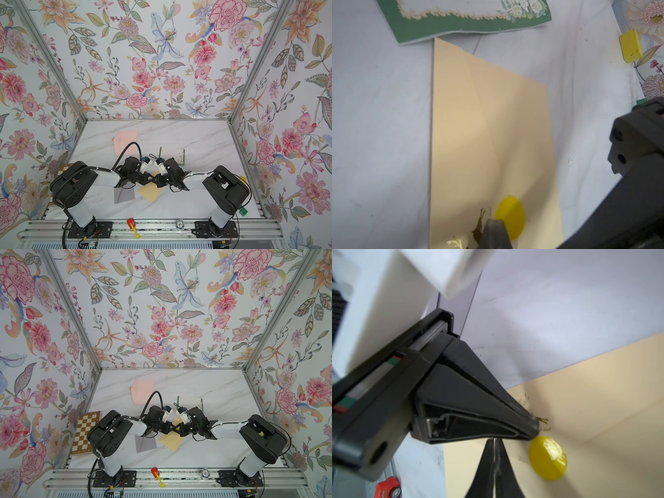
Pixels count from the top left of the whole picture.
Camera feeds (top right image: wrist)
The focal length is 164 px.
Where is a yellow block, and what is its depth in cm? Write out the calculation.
Location: (630, 46)
Edge pixels: (627, 31), (634, 60)
Size in pixels = √((634 − 627)² + (60 − 31)²) = 30 px
Physical size ≈ 6.7 cm
Distance = focal length × physical size / size in pixels = 164 × 6.7 / 30 = 36.6 cm
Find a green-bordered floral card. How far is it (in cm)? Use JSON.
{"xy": [467, 18], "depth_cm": 11.4}
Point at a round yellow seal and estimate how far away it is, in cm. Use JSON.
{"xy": [510, 216], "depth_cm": 10.5}
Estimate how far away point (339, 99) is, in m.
0.07
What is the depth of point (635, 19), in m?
0.45
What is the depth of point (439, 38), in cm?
9.8
